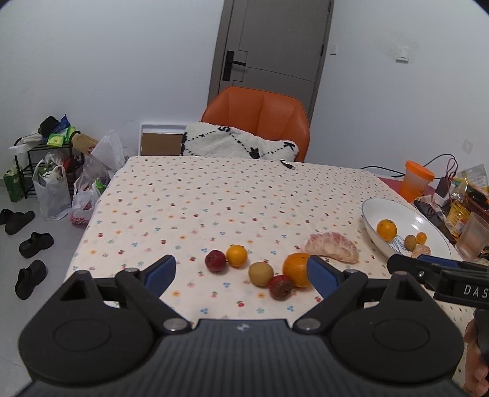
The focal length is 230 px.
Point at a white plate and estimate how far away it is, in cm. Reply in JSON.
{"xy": [409, 222], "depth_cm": 38.4}
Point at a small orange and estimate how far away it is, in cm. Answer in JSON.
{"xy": [294, 267], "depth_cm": 23.3}
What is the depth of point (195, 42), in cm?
129.9
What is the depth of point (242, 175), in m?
0.48
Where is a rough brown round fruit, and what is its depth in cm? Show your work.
Pixel: (260, 272)
Endpoints: (253, 283), (267, 263)
Size in the image = √((267 - 253)² + (283 - 263)²) = 24 px
Physical size ≈ 2.6 cm
Depth = focal length × physical size / size in the image = 230 × 2.6 / 24 = 24.9 cm
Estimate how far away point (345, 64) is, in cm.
130.8
